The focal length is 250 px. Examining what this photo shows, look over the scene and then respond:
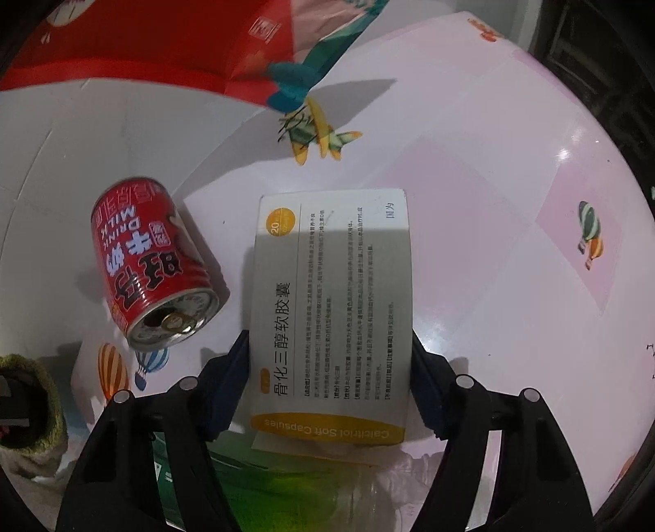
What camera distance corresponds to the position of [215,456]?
11.5cm

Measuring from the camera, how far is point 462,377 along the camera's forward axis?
7.2 centimetres

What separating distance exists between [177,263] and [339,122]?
0.13 metres

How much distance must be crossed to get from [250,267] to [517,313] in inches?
5.99

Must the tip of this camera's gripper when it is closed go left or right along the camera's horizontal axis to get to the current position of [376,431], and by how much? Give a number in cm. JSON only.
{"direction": "right", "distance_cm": 2.0}

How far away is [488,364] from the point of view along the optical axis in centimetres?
10.4

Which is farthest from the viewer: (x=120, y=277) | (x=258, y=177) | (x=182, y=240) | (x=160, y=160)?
(x=160, y=160)

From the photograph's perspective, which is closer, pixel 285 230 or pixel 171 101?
pixel 285 230

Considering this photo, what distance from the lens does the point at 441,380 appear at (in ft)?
0.25

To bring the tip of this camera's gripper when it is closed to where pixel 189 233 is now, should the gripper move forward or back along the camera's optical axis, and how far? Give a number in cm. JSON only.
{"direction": "forward", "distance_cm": 2.3}

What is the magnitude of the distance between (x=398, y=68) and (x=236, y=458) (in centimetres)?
30.6

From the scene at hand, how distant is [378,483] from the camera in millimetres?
99

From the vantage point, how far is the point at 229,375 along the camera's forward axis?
8.2 cm

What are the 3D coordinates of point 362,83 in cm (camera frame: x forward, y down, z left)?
(15.3, -14.4, -2.9)

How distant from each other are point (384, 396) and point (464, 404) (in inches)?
1.42

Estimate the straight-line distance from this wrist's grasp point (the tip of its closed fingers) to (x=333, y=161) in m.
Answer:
0.10

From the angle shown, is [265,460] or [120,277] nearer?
[120,277]

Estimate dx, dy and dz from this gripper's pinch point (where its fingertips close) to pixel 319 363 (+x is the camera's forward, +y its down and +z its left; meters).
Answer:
(-0.032, 0.001, 0.003)

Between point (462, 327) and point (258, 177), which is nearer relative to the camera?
point (462, 327)

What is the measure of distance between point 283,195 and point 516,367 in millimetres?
153

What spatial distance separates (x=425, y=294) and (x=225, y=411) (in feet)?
0.34

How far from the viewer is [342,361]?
0.315 ft

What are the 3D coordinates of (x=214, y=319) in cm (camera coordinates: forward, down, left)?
(13.6, 2.9, 6.4)

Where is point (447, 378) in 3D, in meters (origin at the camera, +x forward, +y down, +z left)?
(0.075, 0.038, -0.043)

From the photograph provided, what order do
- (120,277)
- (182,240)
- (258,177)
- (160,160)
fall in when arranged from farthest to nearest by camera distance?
1. (160,160)
2. (258,177)
3. (182,240)
4. (120,277)

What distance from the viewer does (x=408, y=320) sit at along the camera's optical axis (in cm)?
9.5

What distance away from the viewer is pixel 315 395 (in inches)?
3.72
